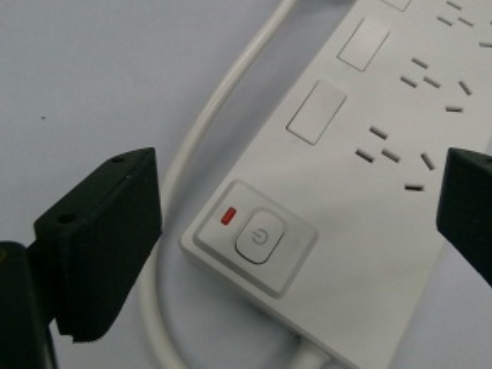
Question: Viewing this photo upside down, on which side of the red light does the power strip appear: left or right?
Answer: Left.

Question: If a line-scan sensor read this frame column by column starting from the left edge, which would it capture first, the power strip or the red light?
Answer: The red light.

